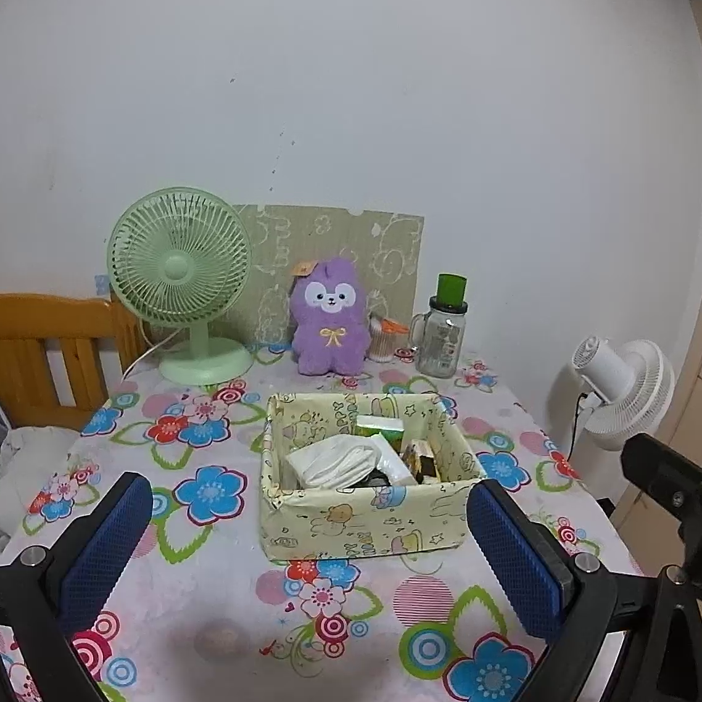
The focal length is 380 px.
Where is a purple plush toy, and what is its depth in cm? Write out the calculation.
Location: (330, 324)
Edges: (296, 319), (365, 315)
Size in pixels = sqrt((365 - 296)^2 + (319 - 315)^2) = 69 px
Real size ≈ 12.6 cm
Depth = focal length * real size / size in pixels = 380 * 12.6 / 69 = 69.4 cm
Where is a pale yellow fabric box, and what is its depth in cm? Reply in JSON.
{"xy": [358, 522], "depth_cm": 29.9}
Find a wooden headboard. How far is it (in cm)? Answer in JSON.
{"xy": [14, 350], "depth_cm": 75.3}
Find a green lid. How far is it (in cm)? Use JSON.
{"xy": [451, 290], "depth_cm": 62.8}
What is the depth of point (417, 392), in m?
0.636
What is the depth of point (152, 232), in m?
0.479
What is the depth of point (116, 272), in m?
0.509
